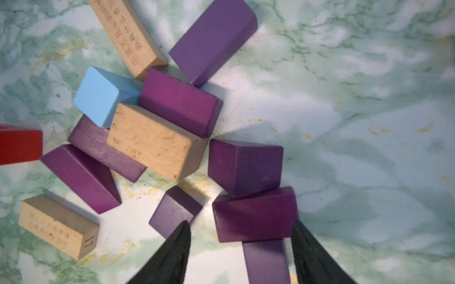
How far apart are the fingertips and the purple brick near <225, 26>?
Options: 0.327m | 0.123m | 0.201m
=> 0.123m
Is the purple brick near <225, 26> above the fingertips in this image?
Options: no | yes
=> yes
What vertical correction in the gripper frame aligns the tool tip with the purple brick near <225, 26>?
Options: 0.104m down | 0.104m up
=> 0.104m up
